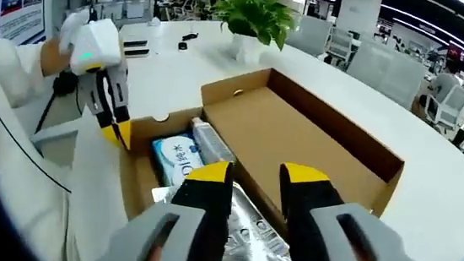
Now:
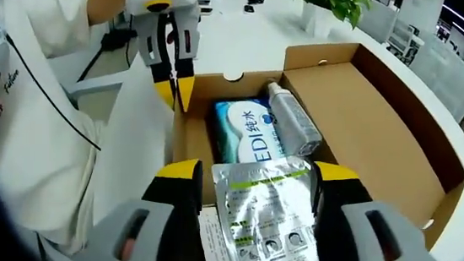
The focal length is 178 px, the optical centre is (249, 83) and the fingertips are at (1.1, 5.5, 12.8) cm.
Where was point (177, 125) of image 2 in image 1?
[125, 162]
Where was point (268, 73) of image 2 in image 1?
[190, 110]
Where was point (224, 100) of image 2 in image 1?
[159, 137]
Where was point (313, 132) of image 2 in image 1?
[227, 154]
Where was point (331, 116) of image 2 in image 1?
[245, 139]
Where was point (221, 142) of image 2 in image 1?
[161, 172]
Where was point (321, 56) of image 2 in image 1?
[236, 87]
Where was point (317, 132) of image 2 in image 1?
[231, 154]
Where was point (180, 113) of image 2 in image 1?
[125, 152]
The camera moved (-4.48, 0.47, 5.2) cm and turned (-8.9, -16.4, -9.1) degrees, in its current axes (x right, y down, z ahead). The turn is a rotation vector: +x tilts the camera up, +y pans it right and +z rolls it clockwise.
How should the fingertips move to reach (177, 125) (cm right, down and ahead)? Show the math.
In image 1: (125, 162)
Lens distortion: too large to triangulate
Depth by eye ≈ 18.5 cm
Right of the camera ≈ -8.1 cm
Down from the camera ≈ 4.7 cm
From the fingertips = (right, down, depth) - fingertips = (-8.1, 4.7, 18.5) - (1.1, 5.5, 12.8) = (-9.2, -0.8, 5.7) cm
Would the fingertips close on that exact spot? no
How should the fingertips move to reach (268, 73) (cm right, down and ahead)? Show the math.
In image 1: (190, 110)
Lens distortion: too large to triangulate
Depth by eye ≈ 25.7 cm
Right of the camera ≈ 2.8 cm
Down from the camera ≈ -1.6 cm
From the fingertips = (right, down, depth) - fingertips = (2.8, -1.6, 25.7) - (1.1, 5.5, 12.8) = (1.7, -7.1, 12.9) cm
Would the fingertips close on that exact spot? no
